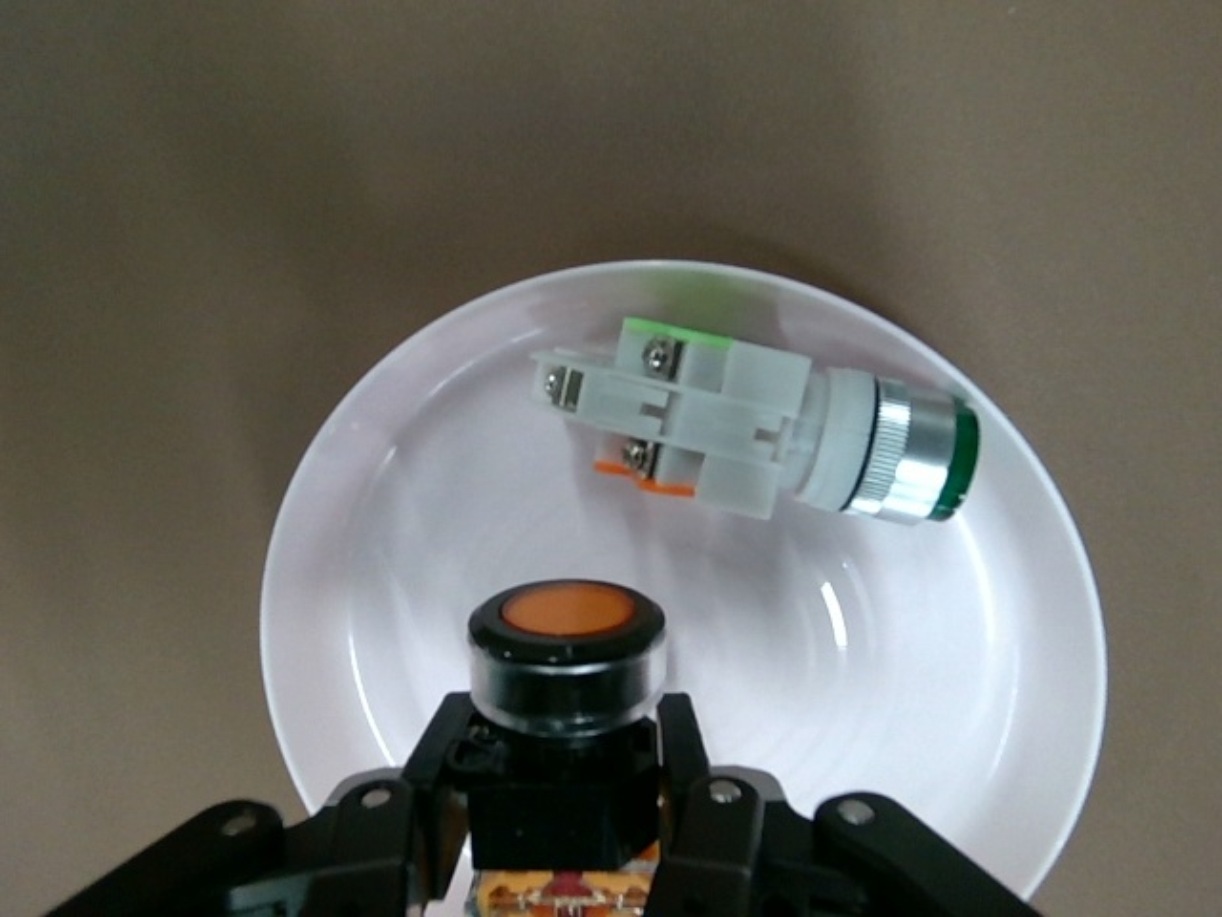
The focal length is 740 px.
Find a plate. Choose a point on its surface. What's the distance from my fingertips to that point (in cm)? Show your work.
Where the fingertips would meet: at (566, 730), depth ≈ 16.4 cm
Plate: at (919, 663), depth ≈ 16.7 cm
Ahead = object depth - fingertip depth = 16.7 - 16.4 = 0.3 cm
Right of the fingertips ≈ 8.0 cm
Down from the fingertips ≈ -1.4 cm
Total distance = √(ahead² + right² + down²) = √(0.3² + 8.0² + (-1.4)²) = 8.1 cm
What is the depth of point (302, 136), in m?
0.167
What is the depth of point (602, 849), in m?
0.122
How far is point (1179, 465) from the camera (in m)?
0.155
